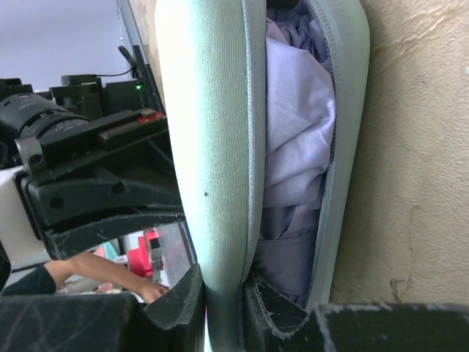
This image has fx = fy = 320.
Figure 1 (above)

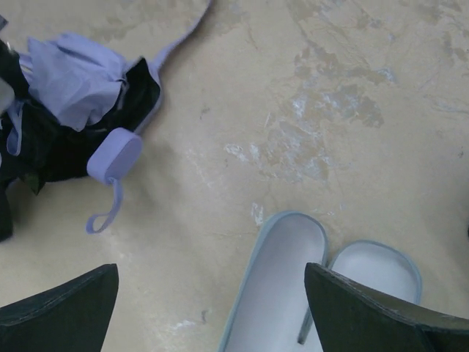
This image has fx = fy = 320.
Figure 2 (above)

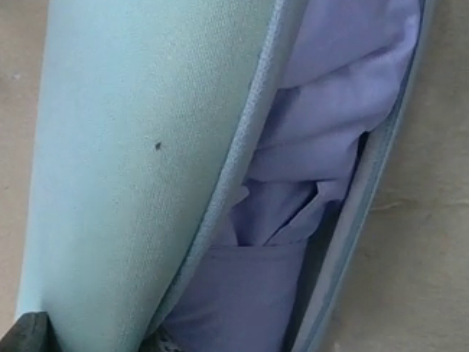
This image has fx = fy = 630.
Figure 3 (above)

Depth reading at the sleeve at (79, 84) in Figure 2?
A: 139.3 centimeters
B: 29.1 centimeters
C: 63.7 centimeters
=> B
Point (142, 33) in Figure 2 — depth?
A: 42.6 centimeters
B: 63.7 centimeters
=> A
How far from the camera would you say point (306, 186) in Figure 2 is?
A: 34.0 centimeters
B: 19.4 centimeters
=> A
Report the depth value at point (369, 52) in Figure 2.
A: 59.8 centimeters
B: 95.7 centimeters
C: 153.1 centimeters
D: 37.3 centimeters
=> D
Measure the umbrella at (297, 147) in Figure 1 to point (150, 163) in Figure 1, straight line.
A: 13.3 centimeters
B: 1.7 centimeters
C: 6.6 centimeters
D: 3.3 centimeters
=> A
